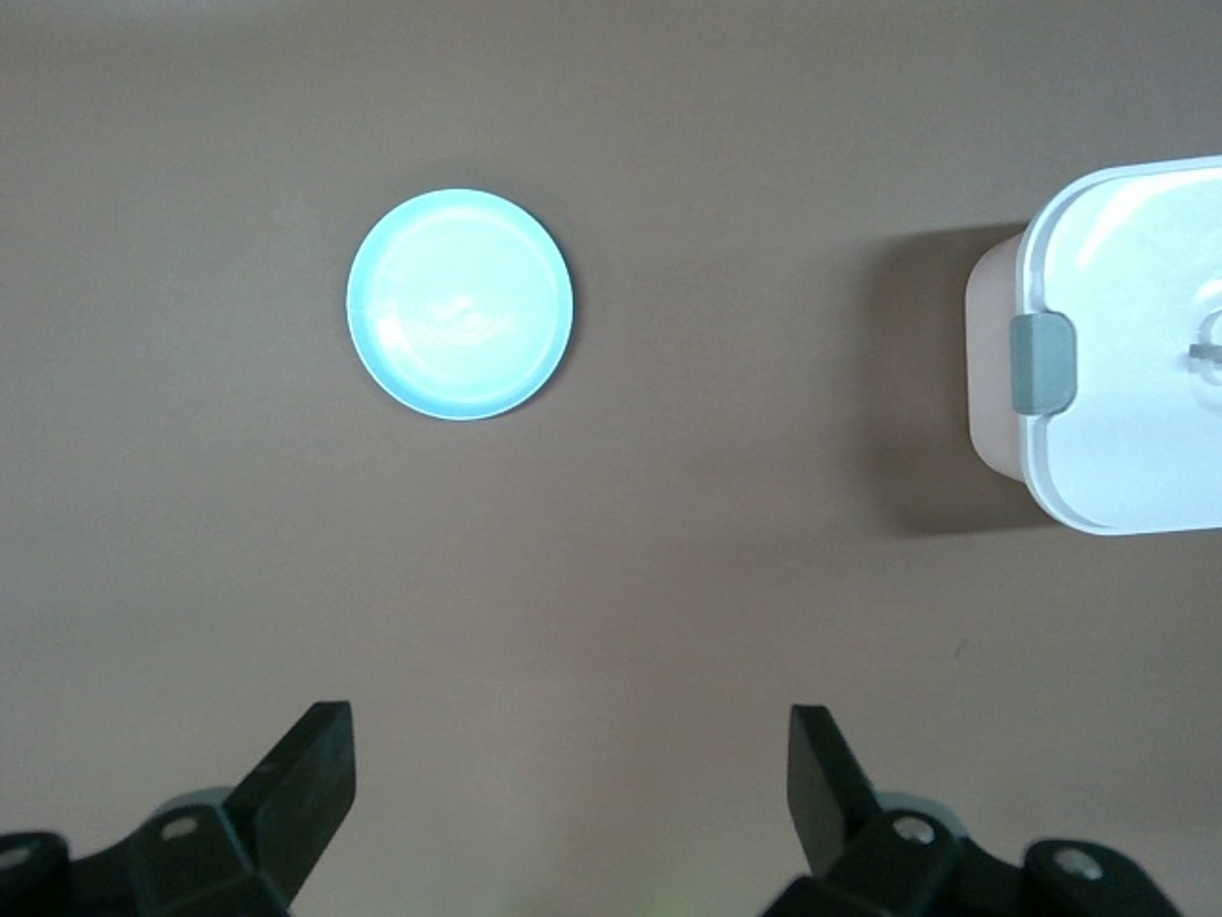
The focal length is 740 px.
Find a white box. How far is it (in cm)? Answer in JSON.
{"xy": [1129, 409], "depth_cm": 48.0}
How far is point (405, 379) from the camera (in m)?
0.622
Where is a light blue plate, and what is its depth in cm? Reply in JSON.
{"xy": [461, 304], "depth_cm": 61.6}
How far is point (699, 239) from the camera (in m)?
0.615
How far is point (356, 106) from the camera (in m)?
0.601
